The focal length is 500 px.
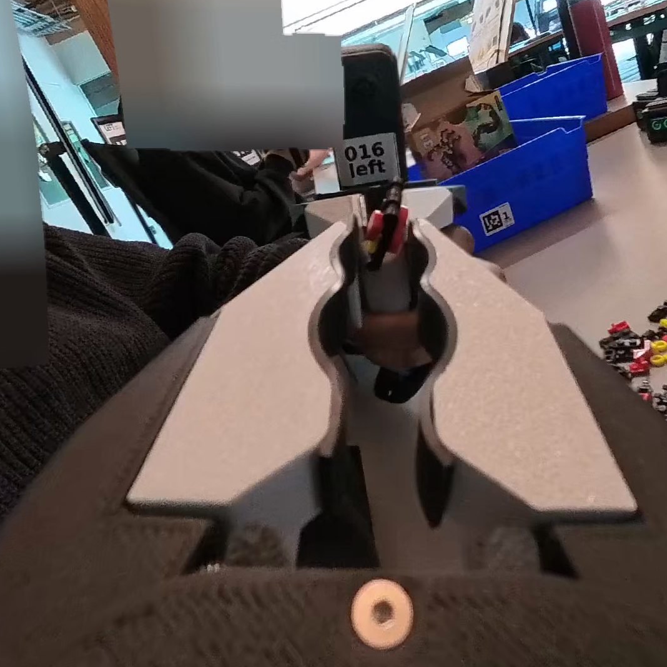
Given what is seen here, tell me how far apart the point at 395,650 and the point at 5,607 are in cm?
4.2

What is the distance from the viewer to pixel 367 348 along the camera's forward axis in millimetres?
280

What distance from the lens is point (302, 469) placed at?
0.072 metres

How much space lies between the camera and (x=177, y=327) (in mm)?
459

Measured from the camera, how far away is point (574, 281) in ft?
1.458

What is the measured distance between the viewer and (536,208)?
0.586 metres

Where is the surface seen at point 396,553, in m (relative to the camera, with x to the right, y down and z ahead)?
(0.037, 0.117, 0.290)

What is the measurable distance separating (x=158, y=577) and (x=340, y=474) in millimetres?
245

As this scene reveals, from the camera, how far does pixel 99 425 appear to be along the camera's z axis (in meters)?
0.080

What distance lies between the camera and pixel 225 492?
0.070 m

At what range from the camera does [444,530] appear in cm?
28.7

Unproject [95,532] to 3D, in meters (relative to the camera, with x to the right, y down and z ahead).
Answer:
(-0.028, 0.023, 0.067)

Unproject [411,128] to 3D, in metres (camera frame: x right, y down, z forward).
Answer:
(0.109, -0.278, 0.639)

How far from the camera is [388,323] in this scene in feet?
0.861
